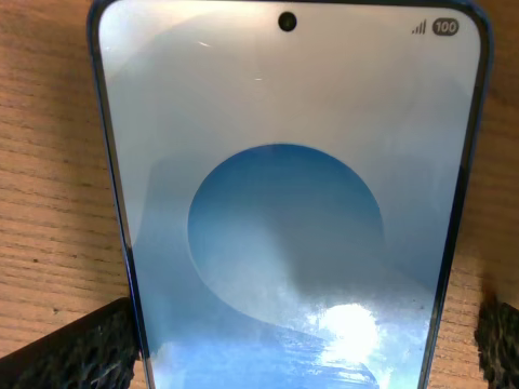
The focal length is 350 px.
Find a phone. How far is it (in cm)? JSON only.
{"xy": [290, 107], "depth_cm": 6.7}
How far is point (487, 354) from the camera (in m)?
0.092
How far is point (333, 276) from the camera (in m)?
0.081
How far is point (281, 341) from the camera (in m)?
0.088
